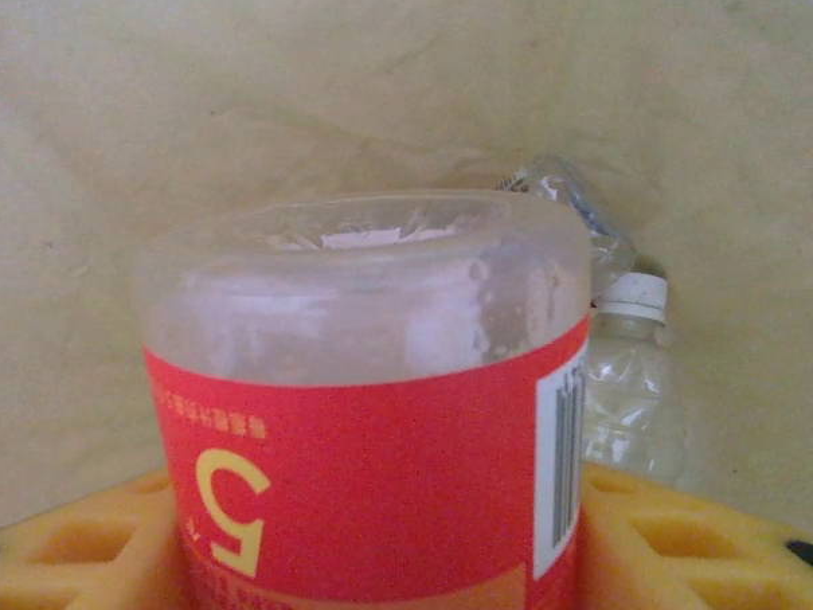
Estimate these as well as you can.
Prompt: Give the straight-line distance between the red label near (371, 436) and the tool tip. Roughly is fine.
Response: 2 in.

